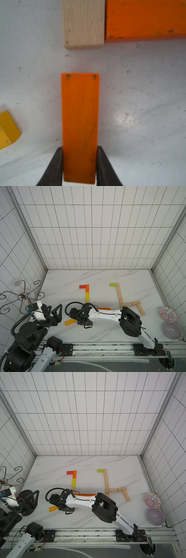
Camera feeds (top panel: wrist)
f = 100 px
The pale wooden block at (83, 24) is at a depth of 7.0 cm.
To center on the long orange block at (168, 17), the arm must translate right.
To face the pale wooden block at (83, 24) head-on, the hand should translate 0.2 cm to the right and 9.5 cm up.
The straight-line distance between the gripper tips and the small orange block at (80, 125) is 3.2 cm.
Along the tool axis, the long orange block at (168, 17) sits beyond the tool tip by 1.6 cm.
